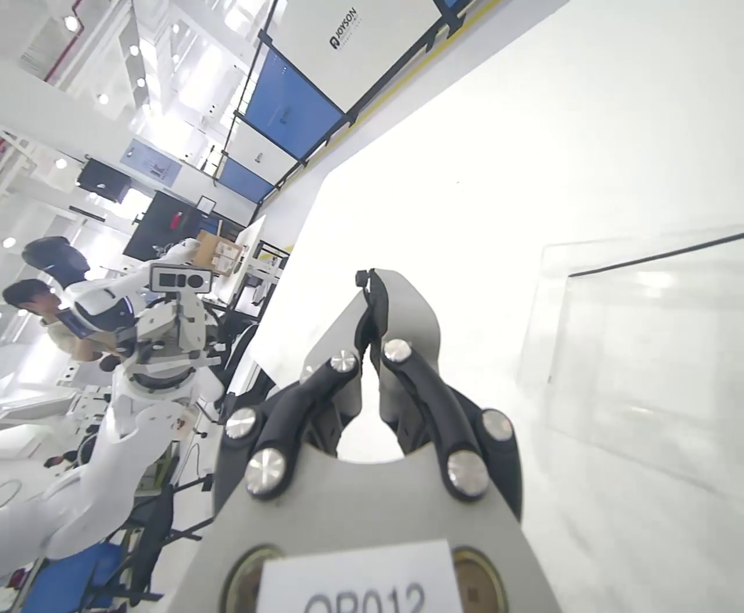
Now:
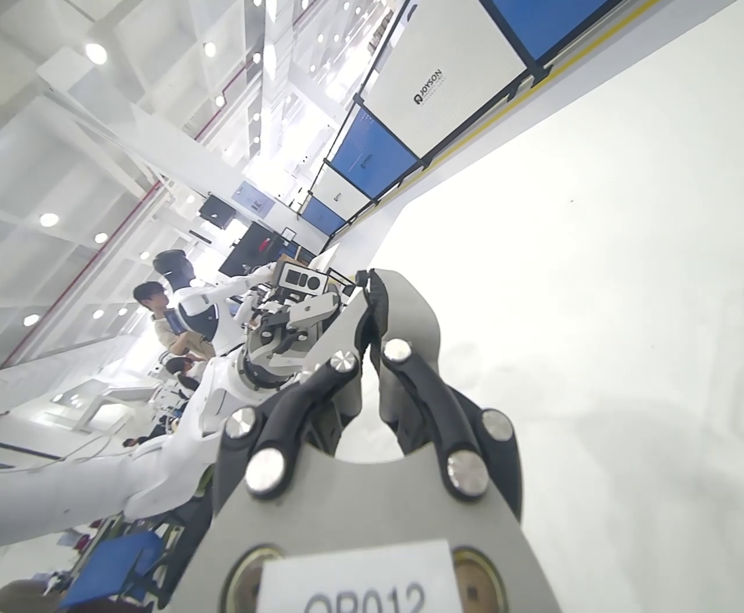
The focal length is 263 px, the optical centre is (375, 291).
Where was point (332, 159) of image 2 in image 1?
[245, 111]
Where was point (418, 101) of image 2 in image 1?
[335, 45]
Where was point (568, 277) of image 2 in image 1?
[456, 256]
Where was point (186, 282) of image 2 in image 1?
[78, 275]
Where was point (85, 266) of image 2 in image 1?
out of view
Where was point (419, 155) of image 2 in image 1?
[344, 110]
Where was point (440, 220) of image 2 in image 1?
[359, 194]
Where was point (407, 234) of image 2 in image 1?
[329, 208]
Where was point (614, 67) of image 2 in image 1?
[518, 23]
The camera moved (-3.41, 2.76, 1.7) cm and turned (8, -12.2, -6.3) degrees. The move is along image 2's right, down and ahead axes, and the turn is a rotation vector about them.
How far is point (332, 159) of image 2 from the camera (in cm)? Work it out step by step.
In image 1: (245, 111)
Lens distortion: small
Corrected for the turn = (245, 111) rotated by (-8, 12.2, 6.3) degrees = (331, 162)
Disparity in y = 162 - 159 = 3 px, too small to triangulate
Depth ≈ 385.4 cm
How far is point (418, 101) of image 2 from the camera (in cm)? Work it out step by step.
In image 1: (335, 45)
Lens distortion: small
Corrected for the turn = (335, 45) rotated by (-8, 12.2, 6.3) degrees = (415, 106)
Disparity in y = 106 - 101 = 5 px, too small to triangulate
Depth ≈ 257.1 cm
